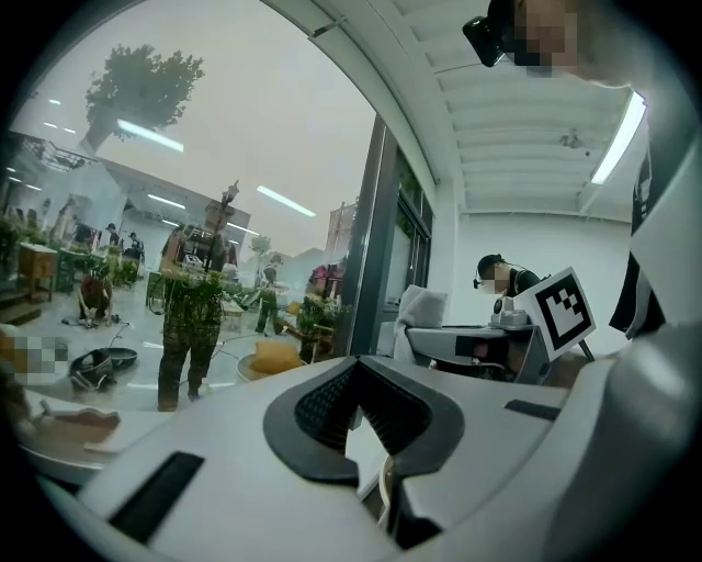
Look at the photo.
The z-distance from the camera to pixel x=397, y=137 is 0.83 metres.
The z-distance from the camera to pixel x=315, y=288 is 0.80 metres.
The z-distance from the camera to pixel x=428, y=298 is 0.18 metres.
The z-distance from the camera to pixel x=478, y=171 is 1.52 metres.
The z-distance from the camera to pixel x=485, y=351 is 0.12 metres.
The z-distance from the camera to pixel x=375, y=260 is 0.86 metres.
